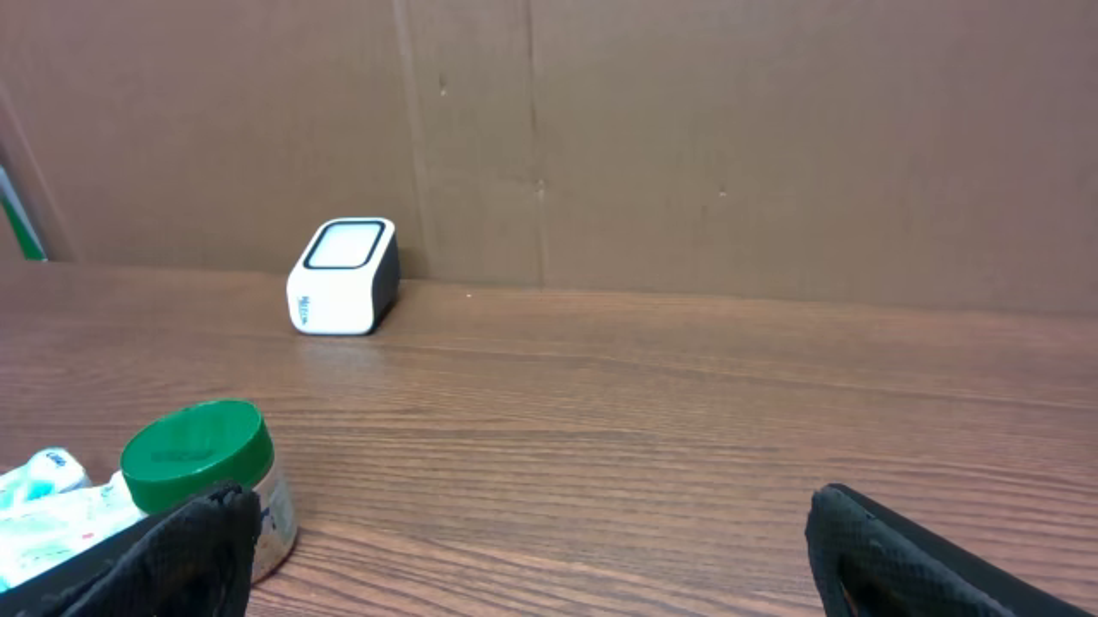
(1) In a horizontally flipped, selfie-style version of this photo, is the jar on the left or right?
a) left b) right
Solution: b
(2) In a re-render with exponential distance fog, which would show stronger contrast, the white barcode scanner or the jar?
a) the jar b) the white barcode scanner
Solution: a
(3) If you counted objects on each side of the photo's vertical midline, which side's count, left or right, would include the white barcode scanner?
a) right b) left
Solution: b
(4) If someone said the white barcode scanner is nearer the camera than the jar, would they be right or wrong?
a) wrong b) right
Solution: a
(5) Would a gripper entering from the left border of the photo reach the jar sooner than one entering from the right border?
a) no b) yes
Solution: b
